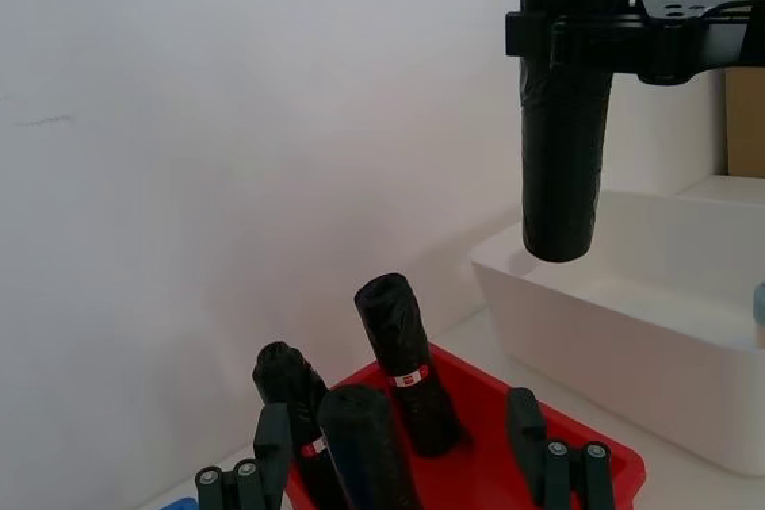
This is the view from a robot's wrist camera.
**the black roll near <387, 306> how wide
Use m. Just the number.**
0.039

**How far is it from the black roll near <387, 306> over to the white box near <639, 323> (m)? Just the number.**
0.174

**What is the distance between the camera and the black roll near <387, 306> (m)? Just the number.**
0.394

